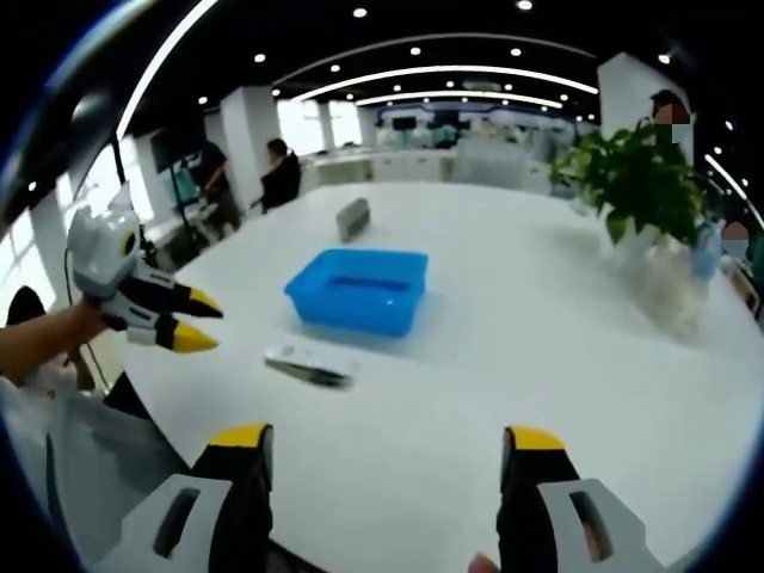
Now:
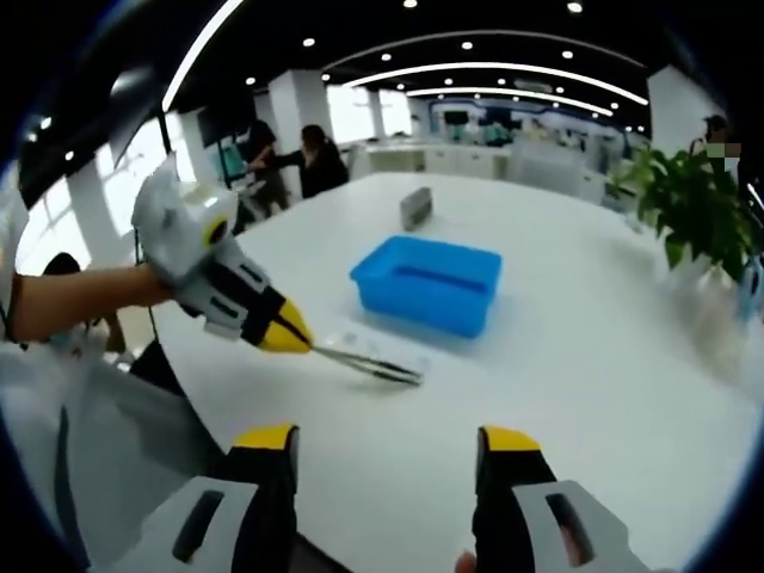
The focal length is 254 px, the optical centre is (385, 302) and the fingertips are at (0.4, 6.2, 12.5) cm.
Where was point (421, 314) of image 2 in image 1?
[351, 320]
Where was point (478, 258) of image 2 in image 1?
[404, 260]
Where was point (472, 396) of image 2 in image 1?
[403, 391]
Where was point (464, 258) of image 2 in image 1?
[392, 262]
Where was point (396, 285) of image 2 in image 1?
[330, 296]
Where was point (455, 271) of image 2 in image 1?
[385, 276]
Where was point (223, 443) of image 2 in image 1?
[189, 459]
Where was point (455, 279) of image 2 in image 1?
[386, 284]
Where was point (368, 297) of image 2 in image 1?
[303, 310]
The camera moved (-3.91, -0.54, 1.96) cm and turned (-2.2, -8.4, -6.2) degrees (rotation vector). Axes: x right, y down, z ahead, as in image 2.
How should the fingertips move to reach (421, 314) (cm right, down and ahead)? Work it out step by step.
Same point in image 1: (351, 320)
Lens distortion: small
With the camera's turn undone = (351, 320) rotated by (2.2, 8.4, 6.2) degrees = (387, 308)
Shift in x = 387 - 421 = -34 px
Pixels from centre = 387 - 385 = 2 px
Depth = (focal length * move right - pixels from centre * move ahead) / shift = (254 * (-3.91) - 2 * 1.96) / (-34) = (-993.14 - 3.92) / (-34) = -997.06 / (-34) = 29.3 cm
Right of the camera = (x - centre x) * depth / focal length = (421 - 385) * 29.3 / 254 = 4.2 cm
Down from the camera = (y - centre y) * depth / focal length = (314 - 302) * 29.3 / 254 = 1.4 cm
From the fingertips = (right, down, depth) - fingertips = (4.2, 1.4, 29.3) - (0.4, 6.2, 12.5) = (3.8, -4.8, 16.8) cm
Between the fingers? no
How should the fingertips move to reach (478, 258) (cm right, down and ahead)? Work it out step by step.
Same point in image 1: (404, 260)
Lens distortion: too large to triangulate
Depth ~ 32.6 cm
Right of the camera ~ 12.6 cm
Down from the camera ~ -6.0 cm
From the fingertips = (right, down, depth) - fingertips = (12.6, -6.0, 32.6) - (0.4, 6.2, 12.5) = (12.2, -12.2, 20.1) cm
Between the fingers? no
